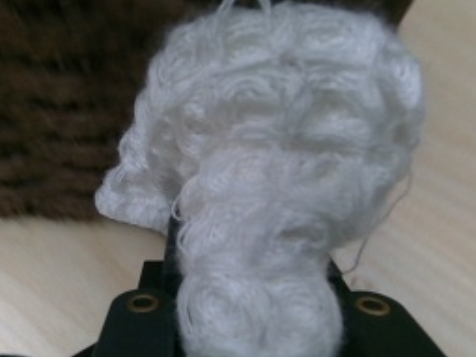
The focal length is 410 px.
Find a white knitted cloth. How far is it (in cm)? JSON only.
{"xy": [269, 141], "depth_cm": 6.6}
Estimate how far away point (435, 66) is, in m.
0.165
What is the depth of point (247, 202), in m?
0.068
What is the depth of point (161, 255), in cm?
13.1
